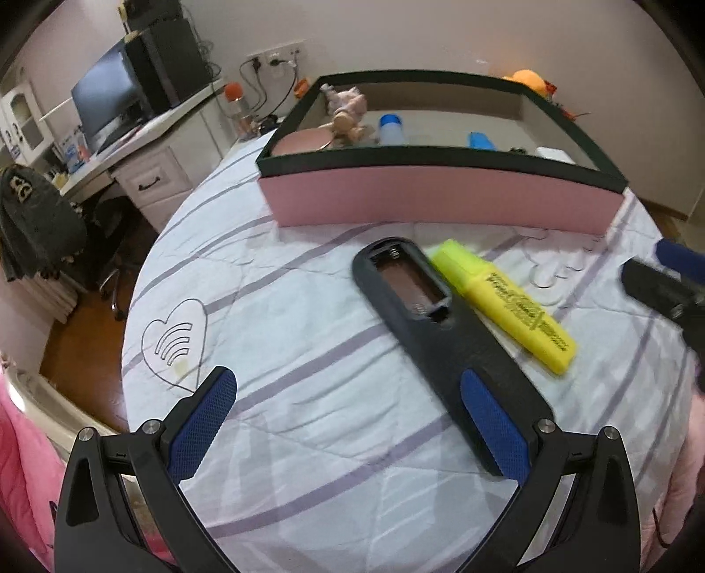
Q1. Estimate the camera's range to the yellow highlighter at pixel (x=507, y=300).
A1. 0.125 m

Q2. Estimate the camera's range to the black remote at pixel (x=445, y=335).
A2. 0.121 m

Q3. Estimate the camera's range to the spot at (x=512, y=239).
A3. 0.160 m

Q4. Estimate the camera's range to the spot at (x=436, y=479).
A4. 0.094 m

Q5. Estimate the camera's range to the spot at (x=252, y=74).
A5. 0.814 m

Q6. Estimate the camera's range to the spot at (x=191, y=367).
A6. 0.140 m

